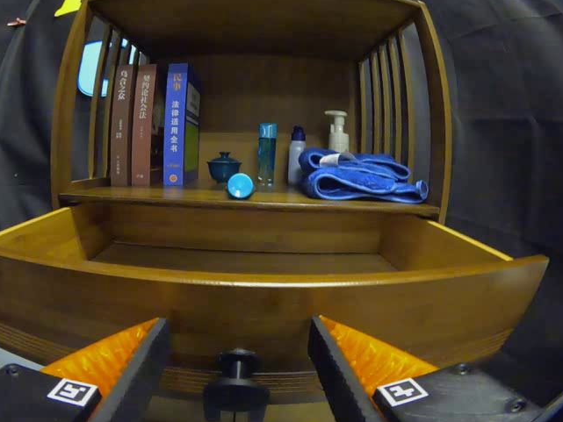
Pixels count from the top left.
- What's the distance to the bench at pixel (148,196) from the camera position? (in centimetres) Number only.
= 33.7
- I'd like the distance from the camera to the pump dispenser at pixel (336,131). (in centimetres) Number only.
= 57.1
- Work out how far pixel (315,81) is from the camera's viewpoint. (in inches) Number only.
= 24.7
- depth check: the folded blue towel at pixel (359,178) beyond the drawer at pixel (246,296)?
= yes
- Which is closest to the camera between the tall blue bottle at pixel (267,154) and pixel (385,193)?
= pixel (385,193)
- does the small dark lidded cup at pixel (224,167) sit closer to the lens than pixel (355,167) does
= no
